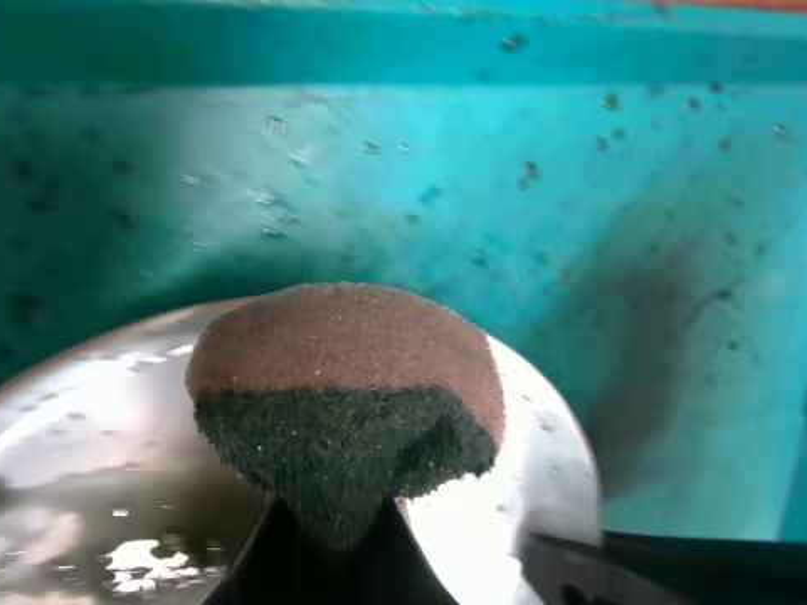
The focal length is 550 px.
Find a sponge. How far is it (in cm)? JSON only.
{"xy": [345, 378], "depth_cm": 7.4}
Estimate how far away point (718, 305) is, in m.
0.171
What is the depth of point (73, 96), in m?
0.099
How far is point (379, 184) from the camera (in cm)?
12.3
